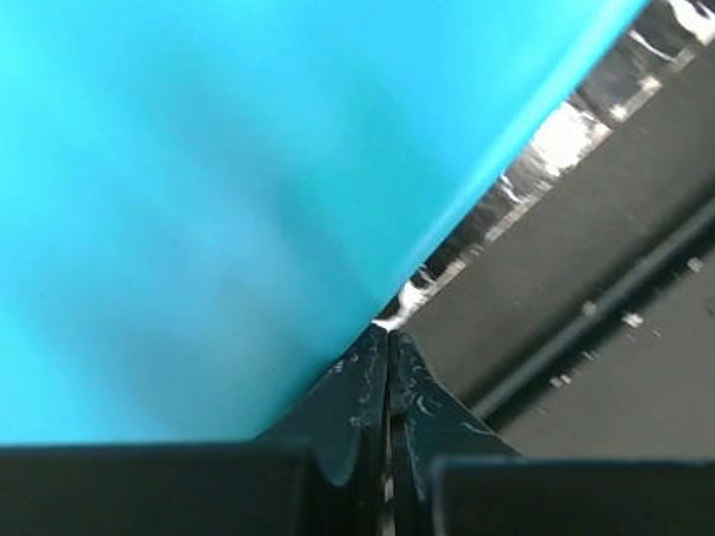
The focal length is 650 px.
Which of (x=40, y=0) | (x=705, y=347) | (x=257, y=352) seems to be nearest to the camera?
(x=40, y=0)

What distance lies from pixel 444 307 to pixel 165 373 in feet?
0.26

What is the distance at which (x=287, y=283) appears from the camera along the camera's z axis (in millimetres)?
139

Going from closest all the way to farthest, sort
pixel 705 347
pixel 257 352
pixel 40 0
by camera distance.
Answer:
pixel 40 0 → pixel 257 352 → pixel 705 347

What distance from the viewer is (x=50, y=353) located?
142mm

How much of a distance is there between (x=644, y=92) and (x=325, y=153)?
0.09 m

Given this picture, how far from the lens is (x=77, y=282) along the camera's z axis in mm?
137

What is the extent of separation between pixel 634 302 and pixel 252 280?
0.10m

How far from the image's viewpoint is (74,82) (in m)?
0.12

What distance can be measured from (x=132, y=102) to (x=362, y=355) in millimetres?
65

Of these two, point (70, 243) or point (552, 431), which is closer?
point (70, 243)

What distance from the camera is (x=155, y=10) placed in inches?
4.70

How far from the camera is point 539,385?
7.24 inches

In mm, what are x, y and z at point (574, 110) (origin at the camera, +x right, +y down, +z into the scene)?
(56, -41, 163)

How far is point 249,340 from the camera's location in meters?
0.14

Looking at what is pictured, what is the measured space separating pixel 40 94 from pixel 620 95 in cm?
13.2

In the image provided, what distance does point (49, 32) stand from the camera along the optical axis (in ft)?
0.40

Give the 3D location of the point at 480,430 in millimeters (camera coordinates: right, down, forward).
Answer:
(17, 22, 89)

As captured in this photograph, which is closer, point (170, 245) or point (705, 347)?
point (170, 245)

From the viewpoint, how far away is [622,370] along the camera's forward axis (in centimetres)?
17.8

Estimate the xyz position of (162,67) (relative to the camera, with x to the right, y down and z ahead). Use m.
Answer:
(-0.036, -0.038, 0.123)

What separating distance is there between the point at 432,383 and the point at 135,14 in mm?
85

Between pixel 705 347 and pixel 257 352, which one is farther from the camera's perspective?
pixel 705 347
